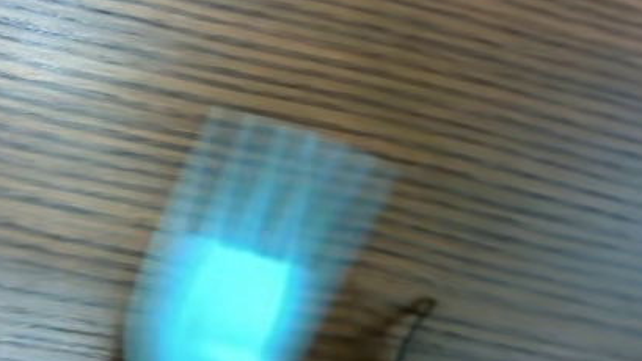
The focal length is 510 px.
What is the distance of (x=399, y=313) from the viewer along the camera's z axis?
0.098m

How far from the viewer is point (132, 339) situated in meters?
0.090

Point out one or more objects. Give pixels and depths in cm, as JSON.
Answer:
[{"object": "fork", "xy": [258, 250], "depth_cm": 9.0}]

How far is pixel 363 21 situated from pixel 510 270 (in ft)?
0.176

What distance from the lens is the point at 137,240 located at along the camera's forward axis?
8.9 cm

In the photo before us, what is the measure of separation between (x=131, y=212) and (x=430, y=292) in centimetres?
5.8

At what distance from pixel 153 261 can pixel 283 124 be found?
0.034 meters

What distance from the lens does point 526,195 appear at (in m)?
0.098

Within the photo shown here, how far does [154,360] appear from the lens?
0.090m

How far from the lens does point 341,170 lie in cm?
9.2

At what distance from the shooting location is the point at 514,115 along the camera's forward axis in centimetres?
9.5

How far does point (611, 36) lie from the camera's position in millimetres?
95

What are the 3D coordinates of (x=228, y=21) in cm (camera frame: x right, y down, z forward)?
(-1.6, -2.7, 8.6)

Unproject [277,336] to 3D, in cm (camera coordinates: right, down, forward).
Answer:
(-0.8, 2.9, 9.3)

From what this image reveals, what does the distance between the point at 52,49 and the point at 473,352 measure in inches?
3.75
